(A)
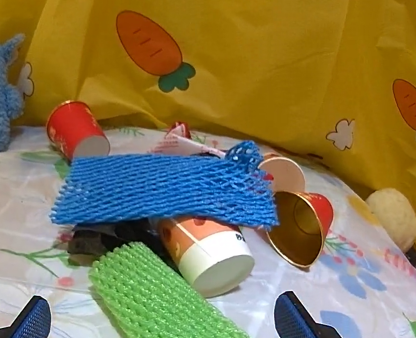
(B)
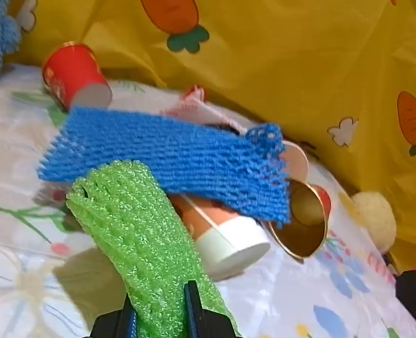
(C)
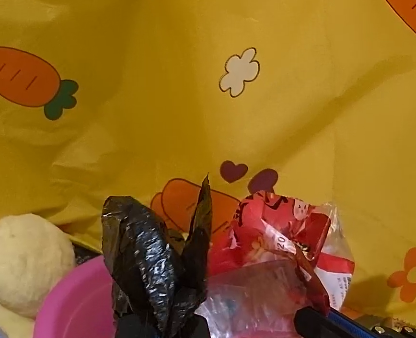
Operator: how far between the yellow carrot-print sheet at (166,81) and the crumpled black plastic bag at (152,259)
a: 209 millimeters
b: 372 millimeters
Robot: b
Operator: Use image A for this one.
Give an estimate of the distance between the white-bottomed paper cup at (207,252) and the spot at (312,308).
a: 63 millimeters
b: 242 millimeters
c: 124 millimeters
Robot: c
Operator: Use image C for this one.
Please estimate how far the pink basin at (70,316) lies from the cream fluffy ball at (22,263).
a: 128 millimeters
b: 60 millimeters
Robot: a
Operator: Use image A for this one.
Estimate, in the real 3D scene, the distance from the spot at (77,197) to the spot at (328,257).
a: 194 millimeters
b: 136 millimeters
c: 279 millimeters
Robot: c
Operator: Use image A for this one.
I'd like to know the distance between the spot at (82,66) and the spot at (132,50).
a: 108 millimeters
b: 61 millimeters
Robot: a
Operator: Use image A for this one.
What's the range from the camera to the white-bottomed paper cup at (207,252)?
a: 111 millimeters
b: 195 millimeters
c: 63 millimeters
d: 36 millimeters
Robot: b
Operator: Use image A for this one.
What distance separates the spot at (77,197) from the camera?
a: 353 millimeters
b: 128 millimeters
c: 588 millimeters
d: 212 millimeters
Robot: d
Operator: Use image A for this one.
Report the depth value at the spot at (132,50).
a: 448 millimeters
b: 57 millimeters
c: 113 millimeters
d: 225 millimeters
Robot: a
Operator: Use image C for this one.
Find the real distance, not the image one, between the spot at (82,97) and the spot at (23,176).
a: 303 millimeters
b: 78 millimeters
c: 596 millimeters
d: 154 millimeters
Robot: d
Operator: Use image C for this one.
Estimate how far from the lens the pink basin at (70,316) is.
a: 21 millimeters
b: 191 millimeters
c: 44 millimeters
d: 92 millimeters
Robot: b
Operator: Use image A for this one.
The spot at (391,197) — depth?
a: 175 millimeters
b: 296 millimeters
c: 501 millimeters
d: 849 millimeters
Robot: c
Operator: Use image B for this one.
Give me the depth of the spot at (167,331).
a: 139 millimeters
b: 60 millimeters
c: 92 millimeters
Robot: c
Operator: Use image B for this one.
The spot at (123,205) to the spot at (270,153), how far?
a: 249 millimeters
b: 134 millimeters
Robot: b
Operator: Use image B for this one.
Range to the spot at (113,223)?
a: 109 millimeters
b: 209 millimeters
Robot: a
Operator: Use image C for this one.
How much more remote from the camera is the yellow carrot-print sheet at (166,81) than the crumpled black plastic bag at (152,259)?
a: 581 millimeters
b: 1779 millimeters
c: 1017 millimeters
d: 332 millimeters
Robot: d
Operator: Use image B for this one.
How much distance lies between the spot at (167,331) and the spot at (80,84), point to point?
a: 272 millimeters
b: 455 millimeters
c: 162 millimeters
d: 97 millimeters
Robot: a
